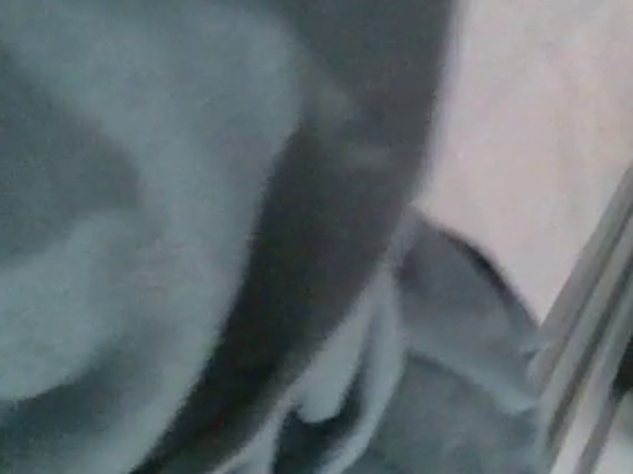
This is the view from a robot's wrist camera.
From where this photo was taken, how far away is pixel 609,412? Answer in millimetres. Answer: That's 392 mm.
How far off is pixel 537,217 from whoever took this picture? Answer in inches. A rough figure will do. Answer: Around 17 in.
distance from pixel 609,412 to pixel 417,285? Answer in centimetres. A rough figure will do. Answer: Estimated: 14 cm.
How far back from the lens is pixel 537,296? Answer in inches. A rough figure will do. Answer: About 16 in.
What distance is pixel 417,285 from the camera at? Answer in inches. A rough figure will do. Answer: It's 13 in away.
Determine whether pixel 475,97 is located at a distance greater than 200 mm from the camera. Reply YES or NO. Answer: YES
